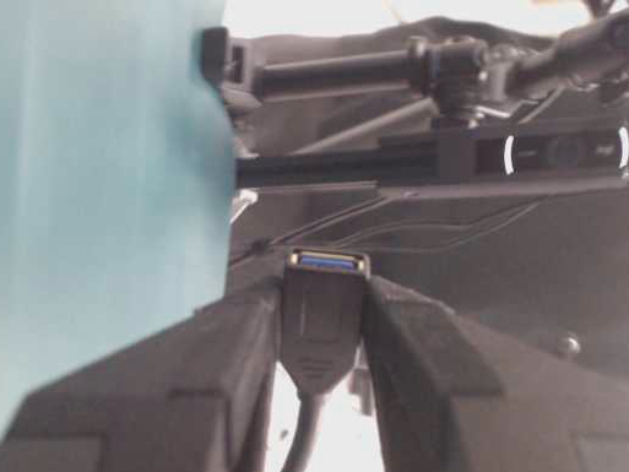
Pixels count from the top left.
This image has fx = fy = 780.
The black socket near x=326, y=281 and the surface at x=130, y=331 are 30.1 cm apart.
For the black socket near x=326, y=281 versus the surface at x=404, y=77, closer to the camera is the black socket near x=326, y=281.
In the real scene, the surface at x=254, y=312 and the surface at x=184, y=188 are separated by 37.9 cm, point to point.
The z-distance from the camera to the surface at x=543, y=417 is 7.8 cm.
